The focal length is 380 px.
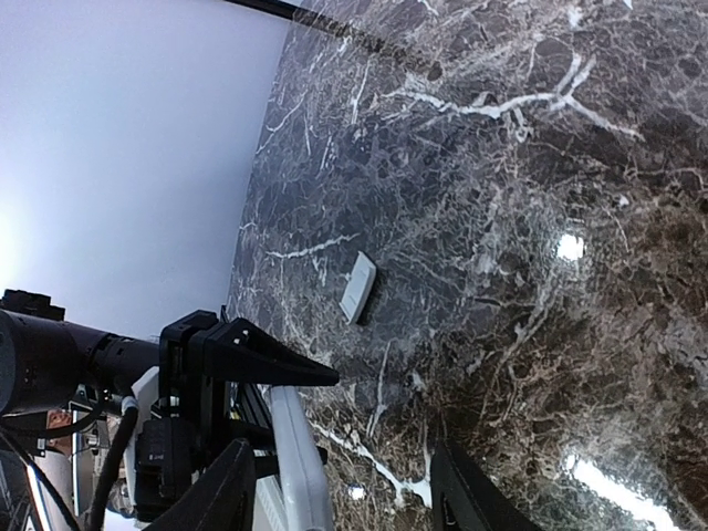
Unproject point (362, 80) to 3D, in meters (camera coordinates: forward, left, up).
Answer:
(0.343, -0.019, 0.184)

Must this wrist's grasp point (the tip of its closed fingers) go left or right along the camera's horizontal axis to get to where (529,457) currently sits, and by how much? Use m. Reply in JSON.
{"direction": "right", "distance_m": 0.080}

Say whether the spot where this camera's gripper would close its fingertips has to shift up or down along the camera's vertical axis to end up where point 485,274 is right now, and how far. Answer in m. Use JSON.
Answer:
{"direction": "up", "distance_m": 0.048}

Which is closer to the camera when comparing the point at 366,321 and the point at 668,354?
the point at 668,354

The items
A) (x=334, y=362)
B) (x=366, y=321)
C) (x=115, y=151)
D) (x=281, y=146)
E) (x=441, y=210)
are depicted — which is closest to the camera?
(x=441, y=210)

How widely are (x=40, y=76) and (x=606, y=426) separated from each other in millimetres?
1002

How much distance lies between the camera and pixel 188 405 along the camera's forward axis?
7.37 inches

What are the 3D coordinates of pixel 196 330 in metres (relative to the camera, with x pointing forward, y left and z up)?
(0.207, 0.085, -0.037)

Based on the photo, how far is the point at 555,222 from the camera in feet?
0.48

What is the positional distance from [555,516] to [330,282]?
26.2cm

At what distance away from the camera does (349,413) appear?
0.28 metres

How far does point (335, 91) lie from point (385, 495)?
15.70 inches

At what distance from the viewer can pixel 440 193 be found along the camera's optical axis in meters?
0.22

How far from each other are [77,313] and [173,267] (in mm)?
257

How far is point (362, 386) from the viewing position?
0.873 ft

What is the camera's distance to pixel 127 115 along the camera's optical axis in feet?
2.22

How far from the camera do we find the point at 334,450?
0.29 metres

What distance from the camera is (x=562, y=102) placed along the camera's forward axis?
14.4 centimetres

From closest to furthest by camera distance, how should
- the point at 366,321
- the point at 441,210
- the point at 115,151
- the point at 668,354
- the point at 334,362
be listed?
the point at 668,354 → the point at 441,210 → the point at 366,321 → the point at 334,362 → the point at 115,151

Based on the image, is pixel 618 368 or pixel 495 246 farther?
pixel 495 246

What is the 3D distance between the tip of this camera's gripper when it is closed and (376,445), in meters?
0.16

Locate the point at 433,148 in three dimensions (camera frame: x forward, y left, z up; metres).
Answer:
(0.231, -0.058, 0.076)

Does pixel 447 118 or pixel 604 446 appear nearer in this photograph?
pixel 604 446

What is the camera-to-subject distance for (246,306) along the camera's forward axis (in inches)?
24.60

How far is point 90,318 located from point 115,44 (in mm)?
614

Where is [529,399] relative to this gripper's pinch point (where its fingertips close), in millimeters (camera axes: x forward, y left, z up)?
(50, -80, -6)

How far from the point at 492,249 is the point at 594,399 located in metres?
0.09
